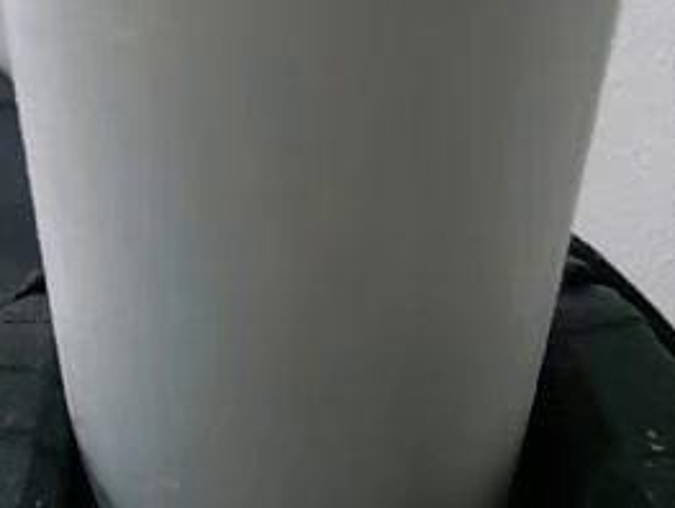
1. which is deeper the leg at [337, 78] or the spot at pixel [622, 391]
spot at pixel [622, 391]
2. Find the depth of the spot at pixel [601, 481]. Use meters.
0.070
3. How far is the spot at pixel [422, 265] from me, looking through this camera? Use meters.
0.058
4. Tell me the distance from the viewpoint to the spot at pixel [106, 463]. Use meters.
0.068
